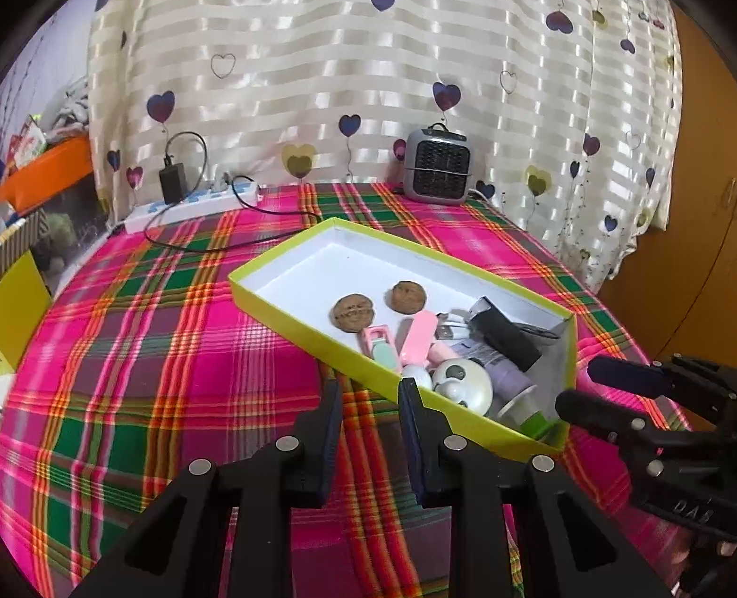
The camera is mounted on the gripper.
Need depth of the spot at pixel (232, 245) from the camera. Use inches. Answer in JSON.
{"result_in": 13.3}

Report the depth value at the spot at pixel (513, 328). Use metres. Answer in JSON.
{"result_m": 0.202}

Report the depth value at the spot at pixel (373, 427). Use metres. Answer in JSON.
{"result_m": 0.171}

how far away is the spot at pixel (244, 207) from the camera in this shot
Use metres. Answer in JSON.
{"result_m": 0.435}

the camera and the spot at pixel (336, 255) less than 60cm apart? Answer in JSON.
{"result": true}

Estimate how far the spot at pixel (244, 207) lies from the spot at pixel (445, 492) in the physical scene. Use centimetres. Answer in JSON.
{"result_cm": 48.1}

